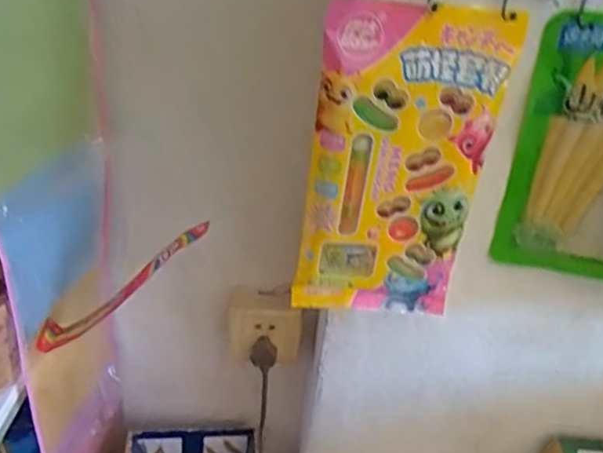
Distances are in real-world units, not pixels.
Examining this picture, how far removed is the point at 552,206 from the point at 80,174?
43.8 cm

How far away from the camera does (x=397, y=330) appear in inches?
26.03

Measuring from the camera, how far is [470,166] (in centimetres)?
52.6

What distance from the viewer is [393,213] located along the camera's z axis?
551 millimetres

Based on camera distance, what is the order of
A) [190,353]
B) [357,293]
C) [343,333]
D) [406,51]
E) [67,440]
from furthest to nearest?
[190,353] → [67,440] → [343,333] → [357,293] → [406,51]

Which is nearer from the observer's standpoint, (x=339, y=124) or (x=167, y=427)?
(x=339, y=124)

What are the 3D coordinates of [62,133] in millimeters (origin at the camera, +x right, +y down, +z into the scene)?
(-280, -109, 722)

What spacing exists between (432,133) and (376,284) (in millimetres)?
161

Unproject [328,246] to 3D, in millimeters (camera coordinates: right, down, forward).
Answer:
(25, 19, 566)

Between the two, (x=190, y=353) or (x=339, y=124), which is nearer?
(x=339, y=124)

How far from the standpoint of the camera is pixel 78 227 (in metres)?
0.64

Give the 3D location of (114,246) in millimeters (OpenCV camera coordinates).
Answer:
(-208, 22, 689)

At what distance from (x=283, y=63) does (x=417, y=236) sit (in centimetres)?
28.0

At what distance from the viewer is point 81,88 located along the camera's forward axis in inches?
25.85

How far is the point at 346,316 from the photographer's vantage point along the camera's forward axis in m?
0.65

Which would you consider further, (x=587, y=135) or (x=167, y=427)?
(x=167, y=427)

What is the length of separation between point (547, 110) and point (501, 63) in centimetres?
6.4

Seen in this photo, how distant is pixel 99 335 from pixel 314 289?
10.07 inches

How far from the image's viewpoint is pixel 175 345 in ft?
2.81

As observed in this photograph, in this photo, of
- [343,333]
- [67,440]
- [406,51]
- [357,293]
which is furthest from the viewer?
[67,440]

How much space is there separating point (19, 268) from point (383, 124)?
1.170ft

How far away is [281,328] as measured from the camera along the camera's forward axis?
758mm

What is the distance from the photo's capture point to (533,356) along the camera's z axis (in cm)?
68.4
